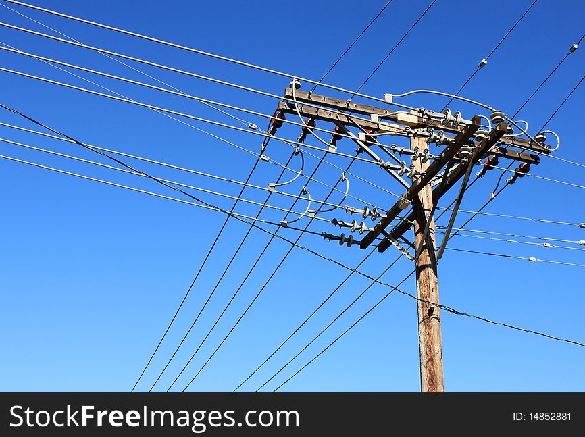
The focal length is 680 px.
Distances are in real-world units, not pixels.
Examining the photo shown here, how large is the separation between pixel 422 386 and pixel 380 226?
96.3 inches

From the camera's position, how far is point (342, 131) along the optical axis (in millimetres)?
9327

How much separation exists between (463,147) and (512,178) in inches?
62.9

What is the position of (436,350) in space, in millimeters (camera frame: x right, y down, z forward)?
(1711, 1570, 8064)

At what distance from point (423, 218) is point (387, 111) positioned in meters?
1.63

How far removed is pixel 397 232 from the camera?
9.47 meters

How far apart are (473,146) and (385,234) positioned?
1732mm

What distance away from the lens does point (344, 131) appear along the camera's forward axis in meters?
9.32

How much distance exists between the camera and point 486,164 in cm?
969

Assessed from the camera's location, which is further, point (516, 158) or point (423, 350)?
point (516, 158)

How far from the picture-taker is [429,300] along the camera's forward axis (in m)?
8.38

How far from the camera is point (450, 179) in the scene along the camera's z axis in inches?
348

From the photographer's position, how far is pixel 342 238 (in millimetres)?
9672

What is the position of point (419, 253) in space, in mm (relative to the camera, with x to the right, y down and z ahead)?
(1648, 457, 8805)

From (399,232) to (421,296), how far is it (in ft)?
4.18

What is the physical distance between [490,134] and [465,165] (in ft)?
1.95

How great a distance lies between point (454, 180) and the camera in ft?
29.0

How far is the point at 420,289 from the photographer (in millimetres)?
8563
